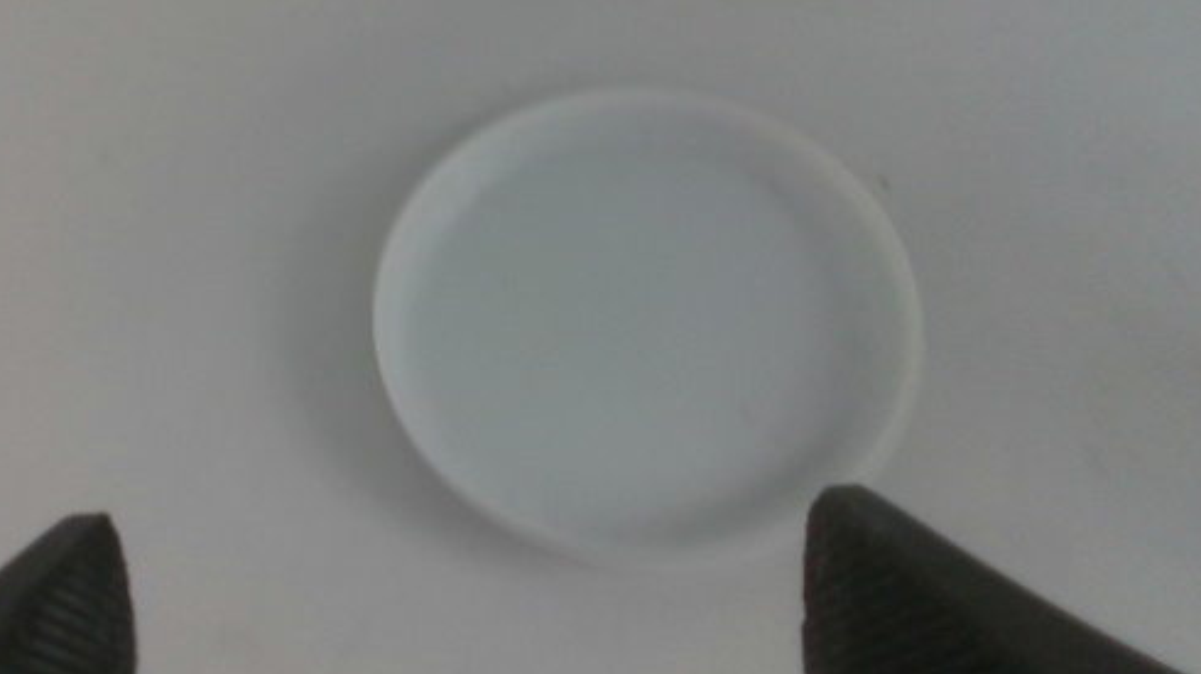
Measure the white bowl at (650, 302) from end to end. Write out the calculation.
Actual size: about 19.1 cm
Opposite edges: (376, 324), (920, 324)
Size in pixels = 920 - 376 = 544 px
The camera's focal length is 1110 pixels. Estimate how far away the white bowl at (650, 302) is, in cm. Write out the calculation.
Depth = focal length * actual size / size in pixels = 1110 * 19.1 / 544 = 39.0 cm
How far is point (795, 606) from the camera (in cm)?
35.9
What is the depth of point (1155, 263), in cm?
41.1
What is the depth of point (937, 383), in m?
0.393
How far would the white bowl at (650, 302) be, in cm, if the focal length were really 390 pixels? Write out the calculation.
Depth = focal length * actual size / size in pixels = 390 * 19.1 / 544 = 13.7 cm
